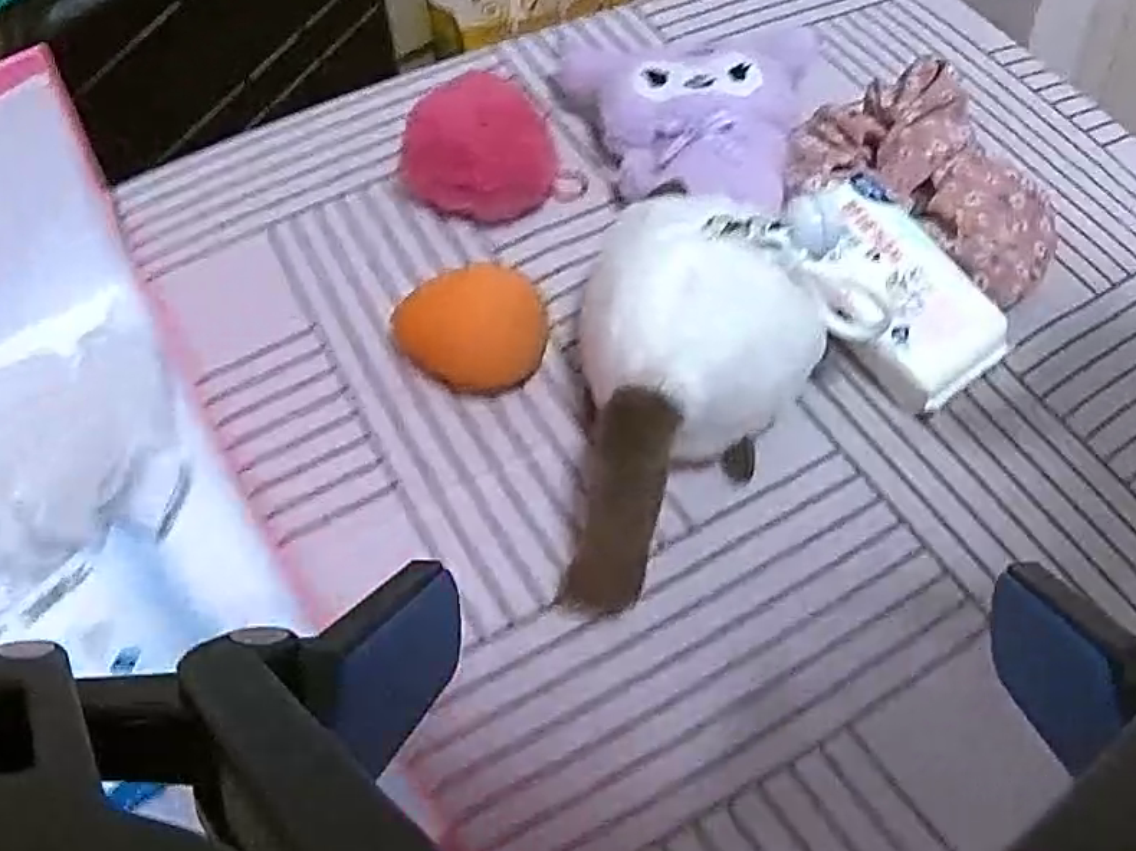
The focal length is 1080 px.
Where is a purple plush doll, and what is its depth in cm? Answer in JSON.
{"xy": [689, 112], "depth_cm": 39.2}
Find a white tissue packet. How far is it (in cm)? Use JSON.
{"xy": [906, 292], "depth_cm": 34.9}
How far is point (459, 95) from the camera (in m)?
0.383
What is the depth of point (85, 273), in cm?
34.9
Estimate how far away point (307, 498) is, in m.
0.316
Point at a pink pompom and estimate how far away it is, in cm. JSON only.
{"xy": [473, 148], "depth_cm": 37.4}
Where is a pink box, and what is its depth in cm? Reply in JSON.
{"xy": [56, 134], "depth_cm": 30.6}
